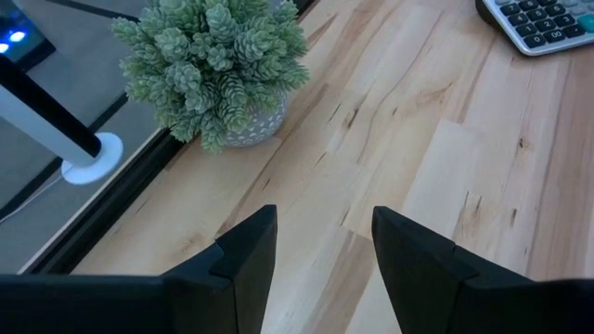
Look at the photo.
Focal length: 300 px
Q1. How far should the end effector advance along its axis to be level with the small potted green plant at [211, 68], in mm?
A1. Roughly 147mm

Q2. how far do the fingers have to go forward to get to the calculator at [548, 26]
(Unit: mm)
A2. Roughly 274mm

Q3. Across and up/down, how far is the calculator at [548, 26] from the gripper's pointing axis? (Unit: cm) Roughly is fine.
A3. Right: 27cm, up: 9cm

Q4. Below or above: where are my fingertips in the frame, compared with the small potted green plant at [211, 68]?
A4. Below

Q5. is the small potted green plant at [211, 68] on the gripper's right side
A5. Nope

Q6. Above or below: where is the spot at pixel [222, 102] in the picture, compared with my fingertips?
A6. Above

